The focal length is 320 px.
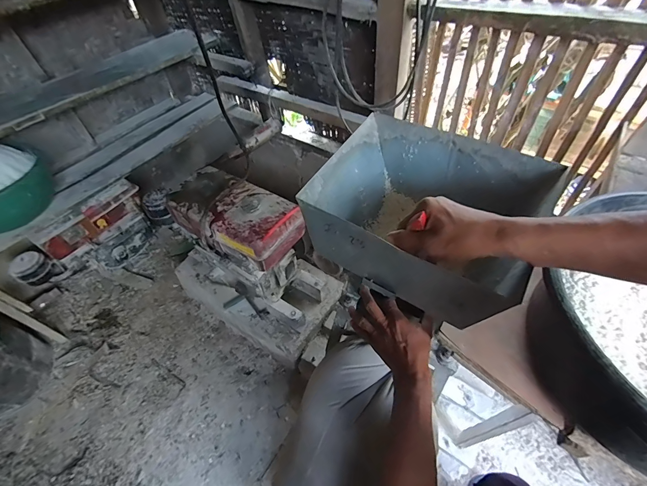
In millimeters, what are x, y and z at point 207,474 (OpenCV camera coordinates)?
(-429, 853, 1181)

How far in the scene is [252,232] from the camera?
1000 millimetres

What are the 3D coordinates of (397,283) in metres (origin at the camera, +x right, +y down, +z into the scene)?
(0.094, 0.051, 0.406)

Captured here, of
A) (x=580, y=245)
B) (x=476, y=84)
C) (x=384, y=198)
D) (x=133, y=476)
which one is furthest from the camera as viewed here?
(x=133, y=476)

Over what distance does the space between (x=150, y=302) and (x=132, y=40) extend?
1.349 metres

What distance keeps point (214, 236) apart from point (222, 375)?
0.694m

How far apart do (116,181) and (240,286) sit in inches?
34.42

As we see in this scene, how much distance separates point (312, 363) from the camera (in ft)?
4.157

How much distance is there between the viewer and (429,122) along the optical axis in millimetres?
1196

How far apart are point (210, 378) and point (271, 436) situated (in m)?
0.364

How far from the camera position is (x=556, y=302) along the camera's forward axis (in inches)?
15.32

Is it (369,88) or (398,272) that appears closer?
(398,272)

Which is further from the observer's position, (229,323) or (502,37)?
(229,323)

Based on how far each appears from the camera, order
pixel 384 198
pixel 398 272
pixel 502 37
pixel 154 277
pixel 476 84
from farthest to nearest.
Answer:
pixel 154 277, pixel 476 84, pixel 502 37, pixel 384 198, pixel 398 272

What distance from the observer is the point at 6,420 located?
1.337m

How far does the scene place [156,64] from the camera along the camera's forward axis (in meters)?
1.383

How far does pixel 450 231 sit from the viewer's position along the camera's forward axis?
34.0 cm

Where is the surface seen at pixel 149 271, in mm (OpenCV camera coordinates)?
(-957, 159, 1762)

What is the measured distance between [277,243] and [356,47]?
30.33 inches

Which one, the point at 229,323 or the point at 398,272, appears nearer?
the point at 398,272

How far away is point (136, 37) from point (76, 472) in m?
1.976

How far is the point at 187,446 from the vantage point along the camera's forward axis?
123.7 cm

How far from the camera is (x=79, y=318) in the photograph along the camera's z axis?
1.628 metres
